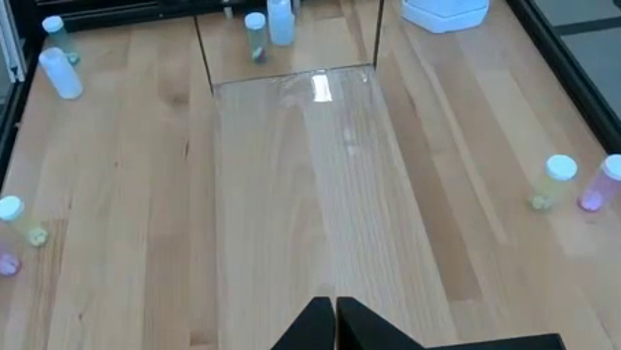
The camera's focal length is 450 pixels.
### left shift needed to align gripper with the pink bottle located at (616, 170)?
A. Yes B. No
B

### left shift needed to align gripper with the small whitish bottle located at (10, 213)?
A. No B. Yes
B

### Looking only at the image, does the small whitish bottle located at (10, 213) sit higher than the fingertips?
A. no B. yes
B

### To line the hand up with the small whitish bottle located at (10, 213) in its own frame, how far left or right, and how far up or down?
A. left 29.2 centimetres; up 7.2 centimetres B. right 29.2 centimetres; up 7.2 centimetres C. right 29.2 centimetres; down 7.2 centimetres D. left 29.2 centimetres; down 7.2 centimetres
D

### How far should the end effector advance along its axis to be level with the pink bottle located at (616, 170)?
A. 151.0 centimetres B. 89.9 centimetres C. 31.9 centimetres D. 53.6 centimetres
C

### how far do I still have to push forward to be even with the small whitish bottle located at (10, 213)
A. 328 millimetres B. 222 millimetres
A

